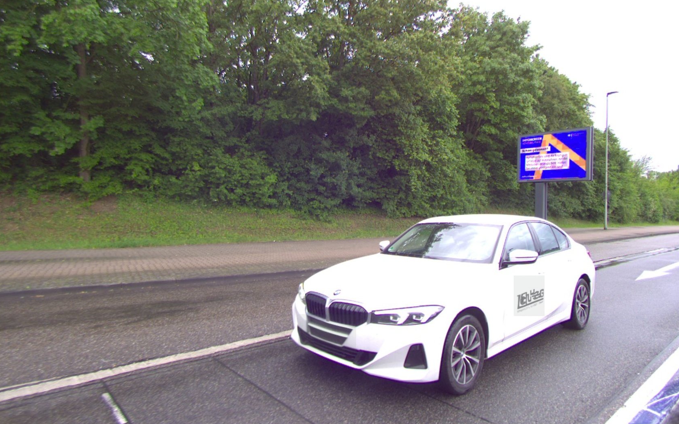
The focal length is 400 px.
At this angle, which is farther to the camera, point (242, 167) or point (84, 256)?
point (242, 167)

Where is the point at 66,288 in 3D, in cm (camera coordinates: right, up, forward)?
(-499, -135, 728)

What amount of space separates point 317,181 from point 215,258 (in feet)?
30.8

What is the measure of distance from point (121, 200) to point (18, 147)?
3750 mm

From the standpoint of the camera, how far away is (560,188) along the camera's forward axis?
38.6 m

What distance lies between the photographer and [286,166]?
19.0 meters

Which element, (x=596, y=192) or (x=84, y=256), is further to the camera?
(x=596, y=192)

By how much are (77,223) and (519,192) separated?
2974cm

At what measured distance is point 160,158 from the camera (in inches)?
665

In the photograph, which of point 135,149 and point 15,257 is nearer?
point 15,257

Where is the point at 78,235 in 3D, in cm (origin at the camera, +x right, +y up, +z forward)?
(-879, -78, 1340)

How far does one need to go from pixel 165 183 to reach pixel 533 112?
24.6m

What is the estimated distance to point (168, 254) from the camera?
11.3 meters

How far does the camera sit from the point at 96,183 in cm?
1511

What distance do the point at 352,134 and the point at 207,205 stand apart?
7390 mm

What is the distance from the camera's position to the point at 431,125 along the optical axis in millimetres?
22449

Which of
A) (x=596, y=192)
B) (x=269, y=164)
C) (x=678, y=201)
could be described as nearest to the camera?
(x=269, y=164)

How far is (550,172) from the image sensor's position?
76.0 feet

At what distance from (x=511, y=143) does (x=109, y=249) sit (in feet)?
95.7

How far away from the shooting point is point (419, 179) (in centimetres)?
2018

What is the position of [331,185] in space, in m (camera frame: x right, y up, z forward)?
(-0.37, 1.24, 19.43)

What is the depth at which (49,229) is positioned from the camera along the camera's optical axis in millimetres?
13337

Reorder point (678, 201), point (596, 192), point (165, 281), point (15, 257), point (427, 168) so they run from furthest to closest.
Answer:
point (678, 201) > point (596, 192) > point (427, 168) > point (15, 257) > point (165, 281)
